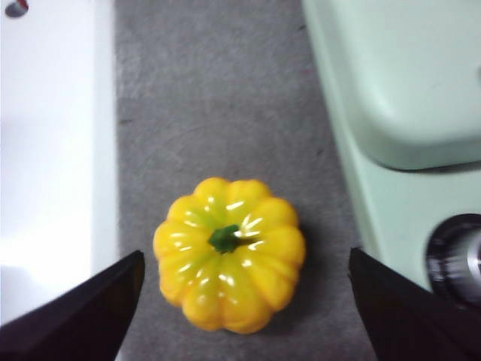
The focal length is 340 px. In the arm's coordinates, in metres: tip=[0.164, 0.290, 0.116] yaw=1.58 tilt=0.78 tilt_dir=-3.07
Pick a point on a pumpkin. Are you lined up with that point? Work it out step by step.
Pumpkin: pixel (229, 252)
Going straight down, the gripper lands at: (252, 274)
Offset right in the picture ≈ -0.012 m
Offset up in the picture ≈ 0.010 m
Picture right, in the arm's axes = (cos(yaw), sin(yaw)) = (cos(1.58), sin(1.58)) = (-0.009, 1.000)
Picture up, in the arm's axes = (-sin(yaw), cos(yaw)) = (-1.000, -0.009)
Move = offset right · picture right + offset up · picture up = -0.012 · (-0.009, 1.000) + 0.010 · (-1.000, -0.009) = (-0.010, -0.012) m
New position = tip + move = (0.164, 0.290) + (-0.010, -0.012) = (0.154, 0.278) m
Length of the move = √((-0.010)² + (-0.012)²) = 0.016 m
Lined up (within 0.02 m)? 0.016 < 0.02, so yes
